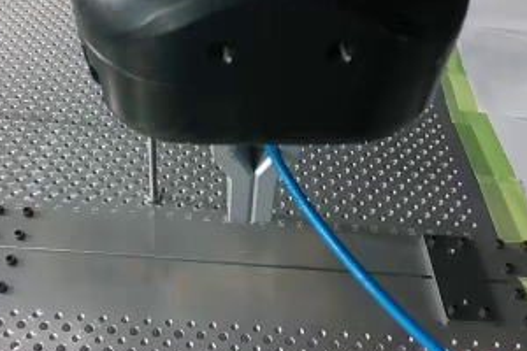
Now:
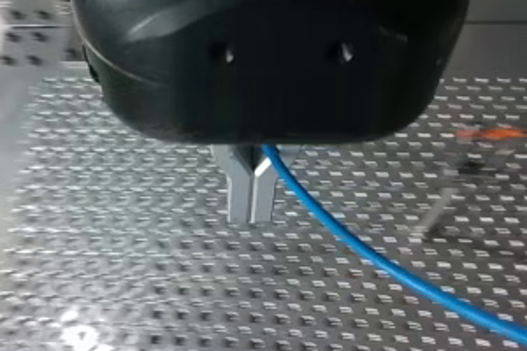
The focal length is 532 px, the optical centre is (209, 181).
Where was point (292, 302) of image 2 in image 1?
out of view
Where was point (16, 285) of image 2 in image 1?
out of view
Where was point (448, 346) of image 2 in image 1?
out of view
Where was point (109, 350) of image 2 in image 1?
out of view
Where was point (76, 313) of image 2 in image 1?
out of view
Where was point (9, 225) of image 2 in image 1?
out of view
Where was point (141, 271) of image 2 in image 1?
out of view
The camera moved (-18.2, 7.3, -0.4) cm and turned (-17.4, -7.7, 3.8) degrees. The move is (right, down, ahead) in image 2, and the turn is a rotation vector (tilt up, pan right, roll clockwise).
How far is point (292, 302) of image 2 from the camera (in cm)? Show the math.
Same point in image 1: out of view, so can't triangulate
Depth ≈ 43.3 cm
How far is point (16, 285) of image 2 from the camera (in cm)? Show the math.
Same point in image 1: out of view, so can't triangulate
Depth ≈ 46.2 cm
